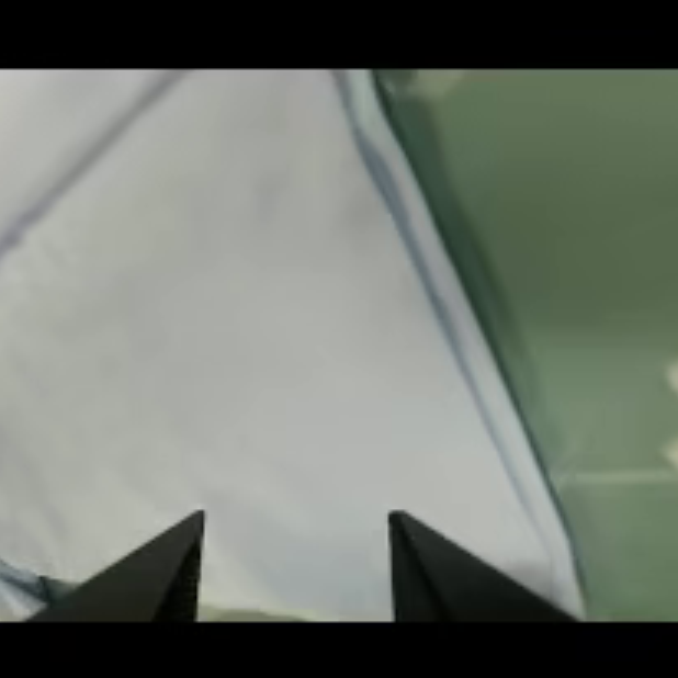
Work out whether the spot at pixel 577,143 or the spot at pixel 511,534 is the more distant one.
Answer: The spot at pixel 511,534.
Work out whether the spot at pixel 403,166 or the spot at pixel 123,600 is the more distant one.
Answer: The spot at pixel 403,166.
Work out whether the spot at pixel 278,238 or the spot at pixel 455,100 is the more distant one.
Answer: The spot at pixel 278,238.
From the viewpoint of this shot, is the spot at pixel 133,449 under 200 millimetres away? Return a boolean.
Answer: False
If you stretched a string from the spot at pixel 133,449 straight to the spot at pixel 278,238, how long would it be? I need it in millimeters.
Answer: 164 millimetres.
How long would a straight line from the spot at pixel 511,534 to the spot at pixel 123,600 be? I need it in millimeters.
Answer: 139 millimetres.
